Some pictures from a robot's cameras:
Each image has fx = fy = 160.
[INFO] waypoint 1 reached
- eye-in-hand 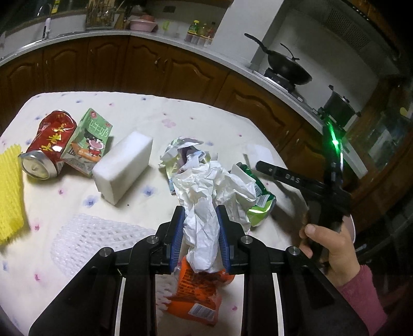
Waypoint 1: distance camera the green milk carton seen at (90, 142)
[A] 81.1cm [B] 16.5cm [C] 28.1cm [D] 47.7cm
B
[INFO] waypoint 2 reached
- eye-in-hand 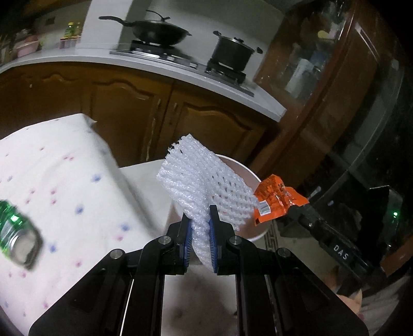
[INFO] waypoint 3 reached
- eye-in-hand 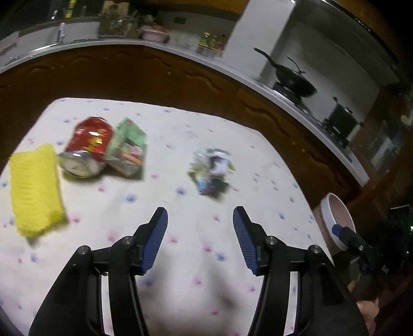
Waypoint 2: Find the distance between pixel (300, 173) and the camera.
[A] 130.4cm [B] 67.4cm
B
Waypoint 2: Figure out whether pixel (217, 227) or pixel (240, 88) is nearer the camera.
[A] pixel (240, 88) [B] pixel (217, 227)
B
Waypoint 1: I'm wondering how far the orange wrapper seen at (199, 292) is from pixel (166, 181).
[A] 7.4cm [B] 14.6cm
B
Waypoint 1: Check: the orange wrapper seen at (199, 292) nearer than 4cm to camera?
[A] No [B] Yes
A
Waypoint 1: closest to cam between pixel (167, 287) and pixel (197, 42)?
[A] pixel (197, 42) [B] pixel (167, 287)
B
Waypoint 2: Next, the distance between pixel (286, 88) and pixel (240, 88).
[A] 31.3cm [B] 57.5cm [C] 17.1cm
A
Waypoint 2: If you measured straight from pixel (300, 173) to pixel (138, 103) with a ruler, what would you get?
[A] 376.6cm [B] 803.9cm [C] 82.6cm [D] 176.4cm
C
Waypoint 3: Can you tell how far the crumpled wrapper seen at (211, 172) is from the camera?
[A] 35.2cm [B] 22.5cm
B
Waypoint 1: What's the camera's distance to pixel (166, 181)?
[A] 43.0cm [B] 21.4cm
B
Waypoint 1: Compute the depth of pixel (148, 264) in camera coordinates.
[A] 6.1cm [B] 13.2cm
A
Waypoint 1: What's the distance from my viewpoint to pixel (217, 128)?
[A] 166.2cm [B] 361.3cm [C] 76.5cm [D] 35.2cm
D
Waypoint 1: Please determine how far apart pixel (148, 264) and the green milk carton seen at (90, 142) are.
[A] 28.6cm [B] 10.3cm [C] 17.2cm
C
